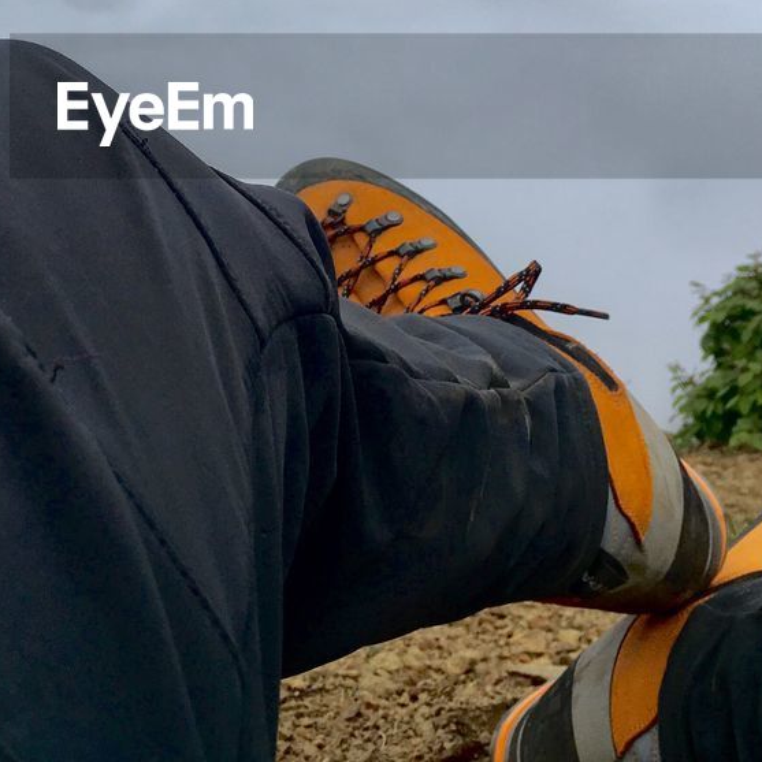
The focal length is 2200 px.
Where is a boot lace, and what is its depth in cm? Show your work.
Location: (430, 275)
Edge pixels: (322, 230), (605, 318)
Size in the image = sqrt((605 - 322)**2 + (318 - 230)**2) = 296 px
Real size ~ 15.7 cm
Distance = focal length * real size / size in the image = 2200 * 15.7 / 296 = 116.7 cm
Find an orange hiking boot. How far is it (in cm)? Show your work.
Location: (469, 282)
Edge pixels: (329, 160), (707, 580)
Size in the image = sqrt((707 - 329)**2 + (580 - 160)**2) = 565 px
Real size ~ 28.3 cm
Distance = focal length * real size / size in the image = 2200 * 28.3 / 565 = 110.2 cm
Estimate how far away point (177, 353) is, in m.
0.780
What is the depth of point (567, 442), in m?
0.984
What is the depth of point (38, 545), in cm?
71.5
